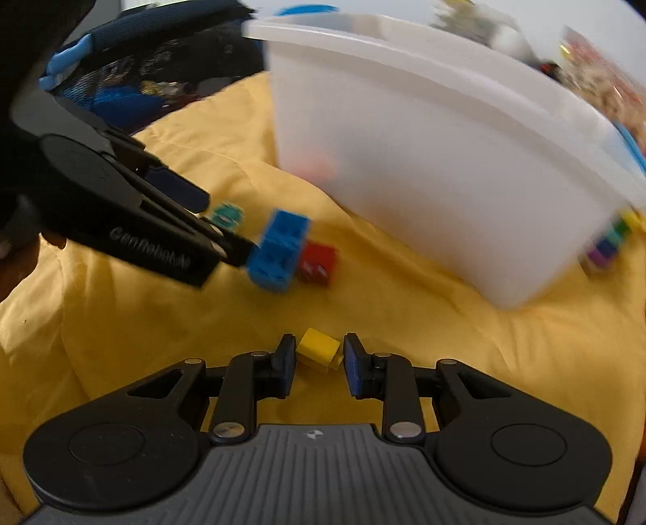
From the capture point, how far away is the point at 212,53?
2.467ft

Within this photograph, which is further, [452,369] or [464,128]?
[464,128]

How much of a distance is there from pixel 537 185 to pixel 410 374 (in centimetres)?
11.5

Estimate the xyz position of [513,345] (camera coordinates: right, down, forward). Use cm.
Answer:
(13.3, 5.0, 17.3)

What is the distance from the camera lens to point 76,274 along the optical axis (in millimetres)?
172

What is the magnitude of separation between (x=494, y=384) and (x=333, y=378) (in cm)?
10.0

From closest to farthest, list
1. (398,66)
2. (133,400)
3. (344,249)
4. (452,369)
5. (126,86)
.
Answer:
(133,400)
(452,369)
(398,66)
(344,249)
(126,86)

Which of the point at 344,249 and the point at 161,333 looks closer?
the point at 161,333

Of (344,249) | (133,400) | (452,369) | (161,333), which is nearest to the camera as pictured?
(133,400)

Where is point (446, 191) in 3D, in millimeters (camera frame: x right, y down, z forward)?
(73, -48, 160)

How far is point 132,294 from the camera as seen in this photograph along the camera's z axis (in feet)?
0.573

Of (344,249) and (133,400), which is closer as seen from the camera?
(133,400)

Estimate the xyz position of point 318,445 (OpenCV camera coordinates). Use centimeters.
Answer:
(-0.1, 3.4, 5.3)

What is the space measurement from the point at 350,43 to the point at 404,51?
29mm

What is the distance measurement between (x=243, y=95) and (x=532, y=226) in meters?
0.368

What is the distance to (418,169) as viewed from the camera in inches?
6.42

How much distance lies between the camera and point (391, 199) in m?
0.193

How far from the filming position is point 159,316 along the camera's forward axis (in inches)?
6.66

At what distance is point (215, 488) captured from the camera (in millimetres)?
40

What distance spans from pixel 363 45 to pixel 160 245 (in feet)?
0.432

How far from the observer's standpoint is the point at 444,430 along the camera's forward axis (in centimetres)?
5.5

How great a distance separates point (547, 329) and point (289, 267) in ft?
0.647

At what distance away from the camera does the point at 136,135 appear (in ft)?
0.919
